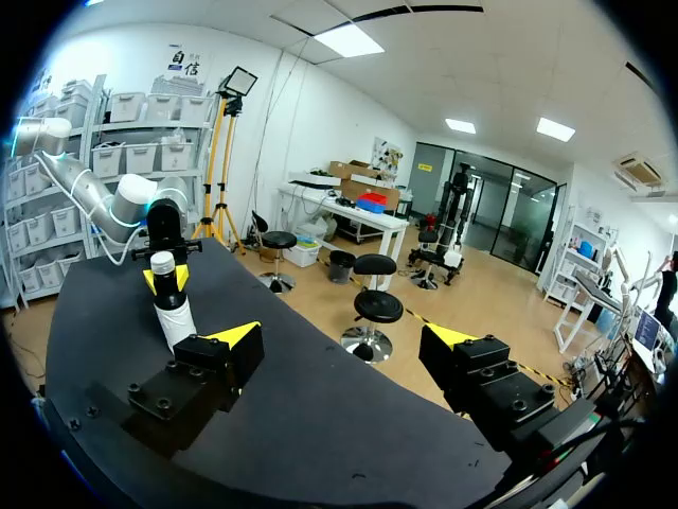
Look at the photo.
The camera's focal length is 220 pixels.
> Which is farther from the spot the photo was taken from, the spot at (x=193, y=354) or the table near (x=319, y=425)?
The table near (x=319, y=425)
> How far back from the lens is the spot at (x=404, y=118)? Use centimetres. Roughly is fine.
420 centimetres
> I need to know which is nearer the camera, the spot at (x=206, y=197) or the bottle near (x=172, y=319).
The bottle near (x=172, y=319)
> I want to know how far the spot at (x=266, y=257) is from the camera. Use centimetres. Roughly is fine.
242 centimetres
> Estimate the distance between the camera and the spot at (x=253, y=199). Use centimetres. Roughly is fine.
258 centimetres
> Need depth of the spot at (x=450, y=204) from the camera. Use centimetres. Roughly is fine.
292 centimetres
